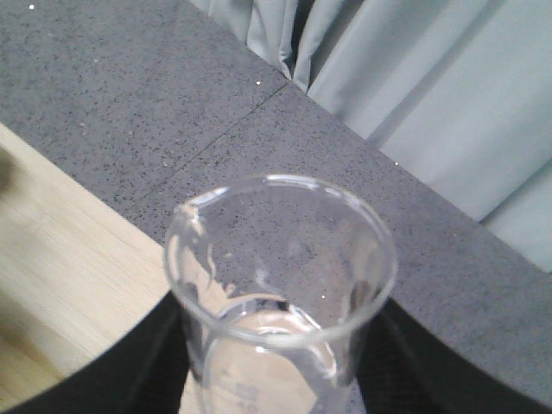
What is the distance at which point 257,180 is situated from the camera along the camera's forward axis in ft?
0.311

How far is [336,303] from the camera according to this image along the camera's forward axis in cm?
10.6

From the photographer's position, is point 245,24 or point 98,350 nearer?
point 98,350

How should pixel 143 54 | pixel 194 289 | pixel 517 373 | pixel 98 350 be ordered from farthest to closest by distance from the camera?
pixel 143 54
pixel 517 373
pixel 98 350
pixel 194 289

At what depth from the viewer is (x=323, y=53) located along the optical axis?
53.4 cm

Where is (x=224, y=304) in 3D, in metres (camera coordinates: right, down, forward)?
(-0.014, 0.025, 0.111)

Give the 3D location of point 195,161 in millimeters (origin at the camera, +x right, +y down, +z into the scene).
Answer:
(-82, -47, 433)

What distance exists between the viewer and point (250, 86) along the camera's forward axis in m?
0.537

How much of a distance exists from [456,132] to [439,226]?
11.7cm

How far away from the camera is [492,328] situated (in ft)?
1.529

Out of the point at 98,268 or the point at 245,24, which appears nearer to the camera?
the point at 98,268

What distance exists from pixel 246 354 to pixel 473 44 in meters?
0.500

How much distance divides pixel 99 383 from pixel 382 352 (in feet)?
0.183

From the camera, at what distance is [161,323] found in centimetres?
9.1

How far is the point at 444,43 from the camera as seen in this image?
487 millimetres

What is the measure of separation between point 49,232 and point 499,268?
19.63 inches

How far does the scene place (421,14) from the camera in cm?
46.8

